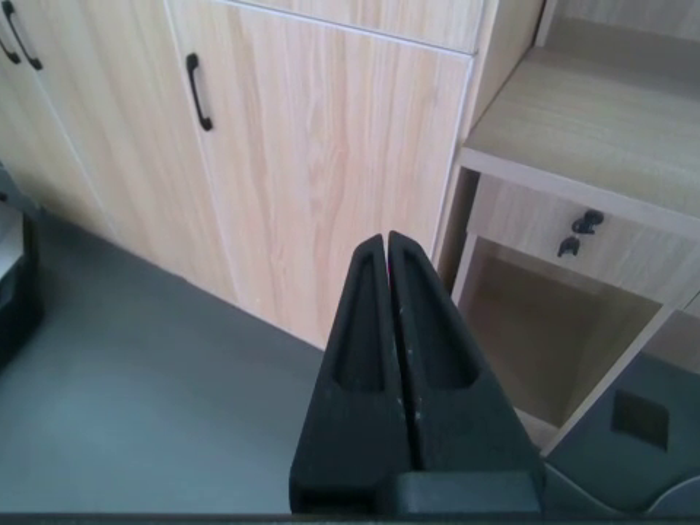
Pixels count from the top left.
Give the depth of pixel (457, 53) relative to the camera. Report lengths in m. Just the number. 0.477
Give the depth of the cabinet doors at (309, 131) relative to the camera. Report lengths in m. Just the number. 0.614
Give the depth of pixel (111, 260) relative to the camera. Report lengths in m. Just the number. 1.098
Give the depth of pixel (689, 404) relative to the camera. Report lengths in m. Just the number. 0.972
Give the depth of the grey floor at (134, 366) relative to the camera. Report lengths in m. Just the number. 0.932
